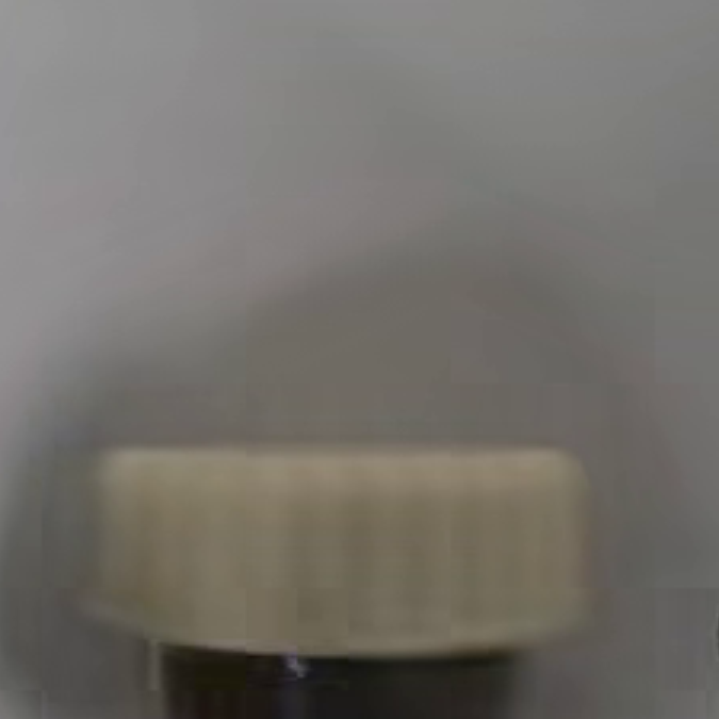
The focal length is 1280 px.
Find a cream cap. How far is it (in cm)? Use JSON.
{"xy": [343, 551], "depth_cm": 8.3}
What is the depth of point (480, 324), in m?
0.108
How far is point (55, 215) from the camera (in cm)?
10.9
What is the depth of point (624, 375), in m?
0.107
